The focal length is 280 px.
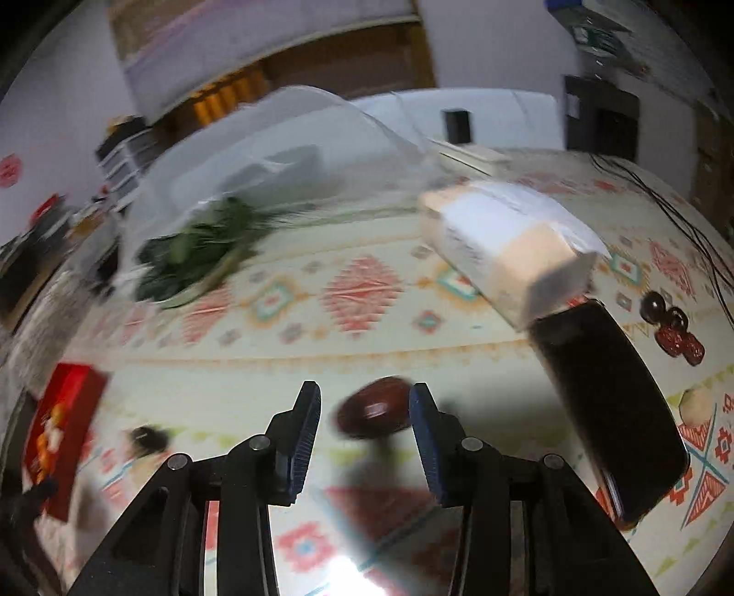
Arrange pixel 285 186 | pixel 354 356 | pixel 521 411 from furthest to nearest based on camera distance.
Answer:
pixel 285 186, pixel 354 356, pixel 521 411

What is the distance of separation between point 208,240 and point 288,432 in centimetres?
31.1

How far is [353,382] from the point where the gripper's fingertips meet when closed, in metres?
0.066

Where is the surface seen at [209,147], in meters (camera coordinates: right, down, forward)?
(-0.293, -0.322, 0.410)

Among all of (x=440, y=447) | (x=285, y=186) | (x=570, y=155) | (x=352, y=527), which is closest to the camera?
(x=440, y=447)

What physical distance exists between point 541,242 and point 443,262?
0.357 ft

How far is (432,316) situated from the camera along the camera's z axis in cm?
21.6

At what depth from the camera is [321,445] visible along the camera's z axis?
0.166 meters

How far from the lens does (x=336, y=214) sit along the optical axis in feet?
1.152

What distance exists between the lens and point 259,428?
18.3cm

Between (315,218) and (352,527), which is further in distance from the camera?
(315,218)

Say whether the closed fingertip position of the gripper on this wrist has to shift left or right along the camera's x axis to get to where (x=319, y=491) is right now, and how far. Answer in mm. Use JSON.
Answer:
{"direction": "left", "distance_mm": 27}

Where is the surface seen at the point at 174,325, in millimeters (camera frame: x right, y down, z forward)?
(-238, 11, 300)

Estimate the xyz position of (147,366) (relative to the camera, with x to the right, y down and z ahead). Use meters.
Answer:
(-0.257, 0.060, 0.260)

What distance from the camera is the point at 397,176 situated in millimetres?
305

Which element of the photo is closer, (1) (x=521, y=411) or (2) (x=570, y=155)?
(1) (x=521, y=411)

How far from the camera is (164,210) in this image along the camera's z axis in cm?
46.1

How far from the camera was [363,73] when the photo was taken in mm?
966

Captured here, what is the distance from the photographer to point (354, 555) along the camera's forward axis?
0.114 meters

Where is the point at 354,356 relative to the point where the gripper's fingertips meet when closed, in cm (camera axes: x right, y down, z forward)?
(-0.7, -0.6, 7.9)

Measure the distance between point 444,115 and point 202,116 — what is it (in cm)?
151.8

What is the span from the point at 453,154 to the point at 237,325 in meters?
0.454

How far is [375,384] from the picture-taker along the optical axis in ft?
0.516

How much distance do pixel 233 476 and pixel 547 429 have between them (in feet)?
0.545

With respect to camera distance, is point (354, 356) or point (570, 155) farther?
point (570, 155)

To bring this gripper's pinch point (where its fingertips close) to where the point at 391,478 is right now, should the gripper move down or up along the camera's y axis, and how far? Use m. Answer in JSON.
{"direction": "down", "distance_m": 0.057}

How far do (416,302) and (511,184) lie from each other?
0.503ft
